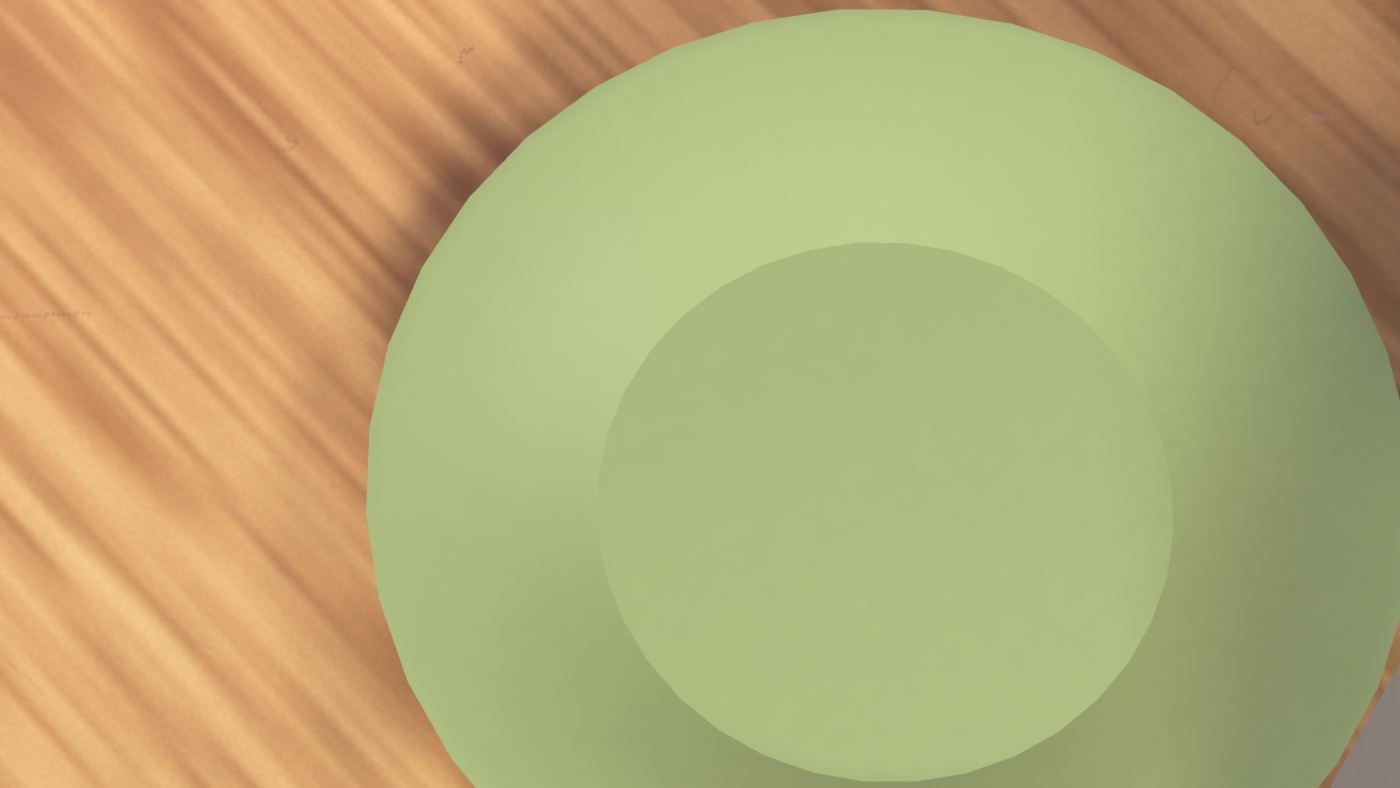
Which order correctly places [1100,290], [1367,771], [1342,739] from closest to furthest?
[1367,771] < [1342,739] < [1100,290]

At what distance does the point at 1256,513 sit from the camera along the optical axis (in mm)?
590

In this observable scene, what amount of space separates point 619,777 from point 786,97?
11.7 cm

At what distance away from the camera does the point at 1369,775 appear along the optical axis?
0.396 meters

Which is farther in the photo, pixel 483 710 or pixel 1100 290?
pixel 1100 290

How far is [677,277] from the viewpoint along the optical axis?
0.609 metres

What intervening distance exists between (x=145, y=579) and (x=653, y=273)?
94mm

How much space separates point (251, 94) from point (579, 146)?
6.0cm

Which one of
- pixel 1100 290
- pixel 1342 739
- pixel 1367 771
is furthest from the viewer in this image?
pixel 1100 290

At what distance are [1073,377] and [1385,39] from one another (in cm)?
8.4

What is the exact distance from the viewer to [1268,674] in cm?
57.7

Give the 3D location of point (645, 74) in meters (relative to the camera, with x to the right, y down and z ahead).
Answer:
(-0.009, -0.051, 0.610)

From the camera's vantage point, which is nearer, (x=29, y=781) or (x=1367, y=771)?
(x=1367, y=771)

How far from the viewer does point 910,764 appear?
22.87 inches

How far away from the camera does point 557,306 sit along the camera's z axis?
0.602m

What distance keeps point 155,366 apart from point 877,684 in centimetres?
12.7

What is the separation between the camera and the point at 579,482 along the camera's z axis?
59.6 centimetres

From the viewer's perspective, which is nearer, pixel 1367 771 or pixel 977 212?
pixel 1367 771

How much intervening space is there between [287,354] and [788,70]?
3.66 inches

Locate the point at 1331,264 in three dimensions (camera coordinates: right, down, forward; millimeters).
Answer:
(100, -20, 598)

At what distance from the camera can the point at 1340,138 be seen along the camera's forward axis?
24.65 inches

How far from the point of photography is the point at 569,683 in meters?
0.579

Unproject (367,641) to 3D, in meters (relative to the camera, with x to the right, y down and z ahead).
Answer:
(-0.052, 0.039, 0.592)
